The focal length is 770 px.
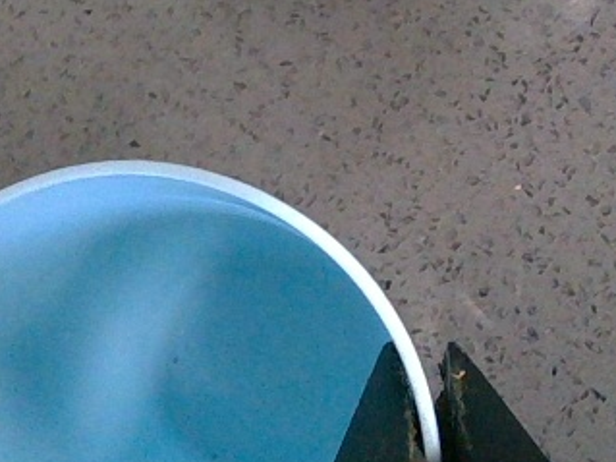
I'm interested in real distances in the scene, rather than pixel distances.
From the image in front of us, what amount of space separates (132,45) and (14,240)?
126 millimetres

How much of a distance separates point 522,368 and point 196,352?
0.081 meters

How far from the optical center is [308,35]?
20.9cm

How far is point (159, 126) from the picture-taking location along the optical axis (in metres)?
0.215

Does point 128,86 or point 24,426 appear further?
point 128,86

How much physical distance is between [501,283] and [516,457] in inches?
4.72

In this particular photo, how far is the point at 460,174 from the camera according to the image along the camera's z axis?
19.8 cm

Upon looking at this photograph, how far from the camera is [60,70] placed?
22.3cm

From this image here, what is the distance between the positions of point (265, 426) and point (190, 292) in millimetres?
34

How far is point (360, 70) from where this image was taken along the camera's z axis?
0.673ft

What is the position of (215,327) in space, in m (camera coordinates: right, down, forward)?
(-0.020, 0.021, 0.173)

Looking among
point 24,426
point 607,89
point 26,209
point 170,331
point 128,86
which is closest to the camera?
point 26,209

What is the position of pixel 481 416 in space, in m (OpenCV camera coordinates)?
(0.019, 0.020, 0.084)

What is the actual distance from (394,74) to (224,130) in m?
0.049

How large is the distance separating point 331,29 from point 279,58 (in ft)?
0.053

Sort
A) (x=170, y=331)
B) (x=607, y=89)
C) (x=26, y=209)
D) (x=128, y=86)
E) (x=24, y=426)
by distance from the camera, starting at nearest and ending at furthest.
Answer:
(x=26, y=209), (x=24, y=426), (x=170, y=331), (x=607, y=89), (x=128, y=86)

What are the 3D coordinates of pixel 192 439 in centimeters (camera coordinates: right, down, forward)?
(-2.5, 4.5, 17.0)

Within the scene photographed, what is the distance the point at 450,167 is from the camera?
7.83 inches

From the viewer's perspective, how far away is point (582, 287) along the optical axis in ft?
0.626

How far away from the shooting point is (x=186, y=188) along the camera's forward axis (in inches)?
3.76

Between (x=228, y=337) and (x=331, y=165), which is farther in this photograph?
(x=331, y=165)

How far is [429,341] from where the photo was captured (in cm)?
19.7

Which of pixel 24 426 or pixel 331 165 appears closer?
pixel 24 426
